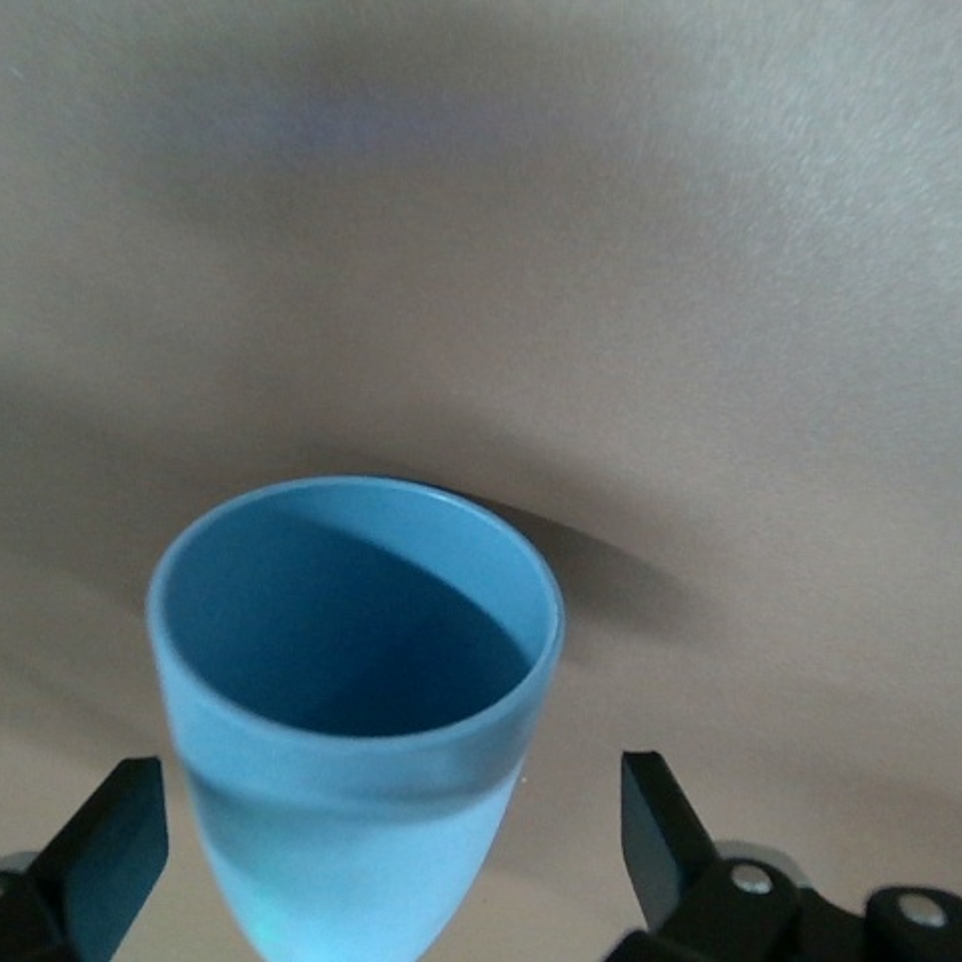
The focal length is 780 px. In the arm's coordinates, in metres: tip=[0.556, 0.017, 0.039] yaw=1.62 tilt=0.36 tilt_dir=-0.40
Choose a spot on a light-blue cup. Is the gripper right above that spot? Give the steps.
Light-blue cup: pixel (357, 630)
Spot straight below the gripper: (394, 766)
Offset right in the image ~ -0.017 m
Offset up in the image ~ 0.009 m
Image right, in the arm's axes = (cos(yaw), sin(yaw)) = (cos(1.62), sin(1.62)) = (-0.049, 0.999)
Image up, in the arm's axes = (-sin(yaw), cos(yaw)) = (-0.999, -0.049)
Move = offset right * image right + offset up * image up = -0.017 * (-0.049, 0.999) + 0.009 * (-0.999, -0.049) = (-0.008, -0.017) m
Target = tip + move = (0.556, 0.017) + (-0.008, -0.017) = (0.548, 0.000) m
Length of the move = sqrt((-0.008)**2 + (-0.017)**2) = 0.019 m
Lined up (within 0.02 m)? 0.019 < 0.02, so yes
